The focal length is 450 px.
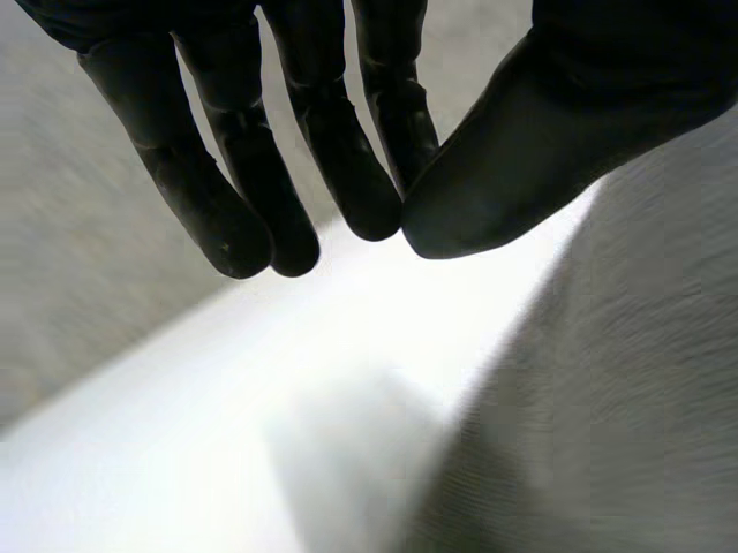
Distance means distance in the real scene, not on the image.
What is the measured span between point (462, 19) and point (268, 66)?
334 mm

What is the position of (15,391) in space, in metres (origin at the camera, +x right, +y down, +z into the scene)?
(-0.463, 0.145, 0.585)

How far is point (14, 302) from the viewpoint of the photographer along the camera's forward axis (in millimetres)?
562

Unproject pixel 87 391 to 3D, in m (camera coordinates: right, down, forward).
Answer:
(-0.371, 0.146, 0.588)

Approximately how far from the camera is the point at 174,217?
61.9cm

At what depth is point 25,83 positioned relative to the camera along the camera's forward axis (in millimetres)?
518

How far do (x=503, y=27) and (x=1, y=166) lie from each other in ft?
2.48

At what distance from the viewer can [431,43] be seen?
0.71m

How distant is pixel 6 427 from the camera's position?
588 mm

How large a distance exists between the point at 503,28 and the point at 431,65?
0.15 metres

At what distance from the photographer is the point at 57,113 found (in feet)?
1.76

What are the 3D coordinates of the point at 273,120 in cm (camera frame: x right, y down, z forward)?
(-13.7, -22.8, 64.3)

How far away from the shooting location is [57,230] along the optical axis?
0.56 m

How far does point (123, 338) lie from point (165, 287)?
90 millimetres

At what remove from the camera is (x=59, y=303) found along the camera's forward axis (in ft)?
1.91

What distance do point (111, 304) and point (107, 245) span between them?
0.264 ft

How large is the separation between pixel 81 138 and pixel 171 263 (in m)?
0.19

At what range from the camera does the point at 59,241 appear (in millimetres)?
567
